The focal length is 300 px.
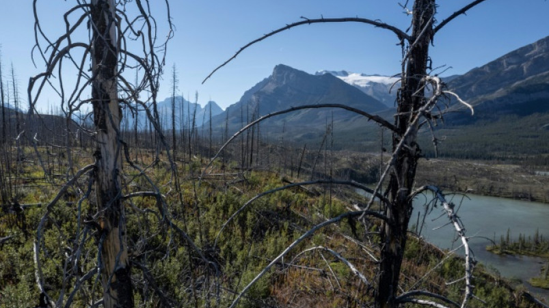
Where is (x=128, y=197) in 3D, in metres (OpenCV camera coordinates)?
(-1.02, 0.31, 2.08)

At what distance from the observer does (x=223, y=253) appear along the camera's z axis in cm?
765

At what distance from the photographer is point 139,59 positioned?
2010 millimetres

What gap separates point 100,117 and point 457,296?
965 cm

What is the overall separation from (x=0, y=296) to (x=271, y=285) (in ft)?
17.0

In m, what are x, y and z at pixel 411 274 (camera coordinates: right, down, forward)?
(3.94, 3.47, 8.65)

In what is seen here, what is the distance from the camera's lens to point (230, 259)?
7.69 m

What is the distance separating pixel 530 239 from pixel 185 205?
50216mm

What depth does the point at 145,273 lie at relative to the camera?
224cm

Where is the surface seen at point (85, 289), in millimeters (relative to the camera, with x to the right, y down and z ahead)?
(-1409, 1017, 2201)

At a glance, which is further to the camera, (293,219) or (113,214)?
(293,219)

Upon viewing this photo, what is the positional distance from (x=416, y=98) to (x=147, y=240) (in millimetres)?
2150

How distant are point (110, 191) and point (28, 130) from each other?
24.4 inches

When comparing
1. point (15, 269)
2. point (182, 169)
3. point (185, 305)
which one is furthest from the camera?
point (182, 169)

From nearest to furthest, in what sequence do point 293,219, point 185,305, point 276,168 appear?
point 185,305 → point 293,219 → point 276,168

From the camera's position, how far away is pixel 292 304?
5868mm

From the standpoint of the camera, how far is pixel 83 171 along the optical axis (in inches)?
76.9

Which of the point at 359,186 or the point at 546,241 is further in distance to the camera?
the point at 546,241

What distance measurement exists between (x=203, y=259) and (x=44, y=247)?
1022mm

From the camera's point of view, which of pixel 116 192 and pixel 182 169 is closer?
pixel 116 192

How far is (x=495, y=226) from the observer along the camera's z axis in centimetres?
4689

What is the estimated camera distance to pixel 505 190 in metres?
76.8

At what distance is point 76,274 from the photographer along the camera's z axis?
1.89m
